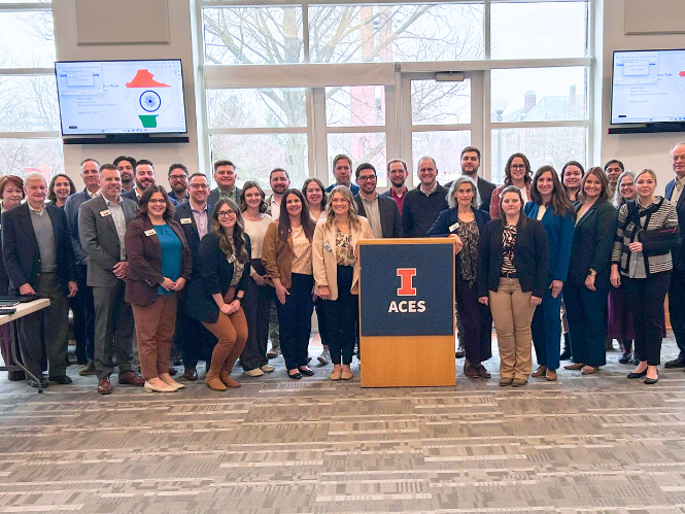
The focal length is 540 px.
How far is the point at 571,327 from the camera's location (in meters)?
4.50

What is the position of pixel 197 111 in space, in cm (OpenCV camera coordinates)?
(-184, -184, 691)

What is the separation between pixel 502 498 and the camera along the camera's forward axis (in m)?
2.57

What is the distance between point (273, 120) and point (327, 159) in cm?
87

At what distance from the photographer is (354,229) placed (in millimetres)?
4316

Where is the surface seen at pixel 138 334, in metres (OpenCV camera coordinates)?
(-1.58, 0.60, 4.22)

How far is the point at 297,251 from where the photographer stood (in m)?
4.40

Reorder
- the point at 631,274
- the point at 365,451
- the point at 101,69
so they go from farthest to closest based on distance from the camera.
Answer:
the point at 101,69 > the point at 631,274 > the point at 365,451

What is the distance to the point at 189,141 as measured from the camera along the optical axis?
680cm

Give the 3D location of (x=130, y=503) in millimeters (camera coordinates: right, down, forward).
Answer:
(-1025, 1190, 2635)

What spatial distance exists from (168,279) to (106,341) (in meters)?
0.78

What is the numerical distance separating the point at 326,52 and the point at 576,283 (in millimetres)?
4498

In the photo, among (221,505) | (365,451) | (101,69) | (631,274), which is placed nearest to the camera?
(221,505)

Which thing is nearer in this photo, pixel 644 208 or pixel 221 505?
pixel 221 505

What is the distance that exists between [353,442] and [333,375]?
1214 mm

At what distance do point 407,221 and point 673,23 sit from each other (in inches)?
183

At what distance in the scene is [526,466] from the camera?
9.42ft

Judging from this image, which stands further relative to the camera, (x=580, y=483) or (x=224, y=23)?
(x=224, y=23)

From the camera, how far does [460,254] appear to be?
428 cm

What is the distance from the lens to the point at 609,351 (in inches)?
205

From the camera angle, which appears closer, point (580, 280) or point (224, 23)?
point (580, 280)

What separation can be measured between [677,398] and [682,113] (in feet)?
14.4

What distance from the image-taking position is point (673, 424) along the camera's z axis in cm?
337
